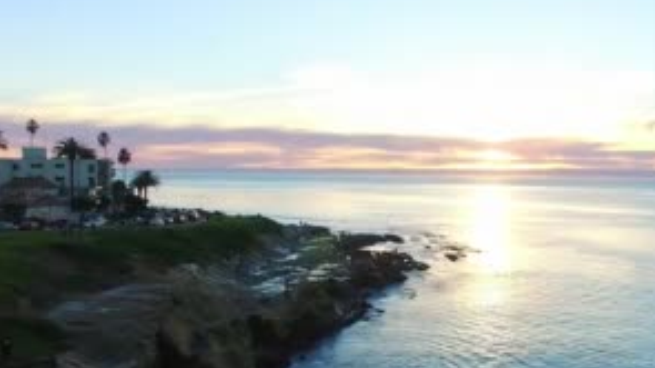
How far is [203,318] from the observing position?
50.7m

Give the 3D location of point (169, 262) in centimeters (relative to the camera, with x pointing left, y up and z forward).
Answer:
(1351, -699, 7957)

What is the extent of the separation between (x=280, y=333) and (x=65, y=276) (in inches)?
571

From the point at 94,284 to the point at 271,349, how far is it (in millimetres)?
13120

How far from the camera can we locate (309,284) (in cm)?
7533

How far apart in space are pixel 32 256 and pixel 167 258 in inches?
769

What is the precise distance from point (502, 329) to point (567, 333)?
5.19m

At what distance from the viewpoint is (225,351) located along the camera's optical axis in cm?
4619

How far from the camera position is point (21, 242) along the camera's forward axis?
67.2 meters

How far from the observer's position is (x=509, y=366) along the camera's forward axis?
5158 cm

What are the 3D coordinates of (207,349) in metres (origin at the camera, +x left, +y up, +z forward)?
(5.89, -8.31, 45.03)

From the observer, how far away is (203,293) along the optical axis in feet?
186

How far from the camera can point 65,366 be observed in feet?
120

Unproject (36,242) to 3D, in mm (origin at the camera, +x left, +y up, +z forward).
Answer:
(21040, -4462, 68497)

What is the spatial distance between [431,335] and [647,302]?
73.6 ft

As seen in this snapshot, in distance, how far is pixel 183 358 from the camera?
1708 inches

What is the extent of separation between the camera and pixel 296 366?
54845 mm
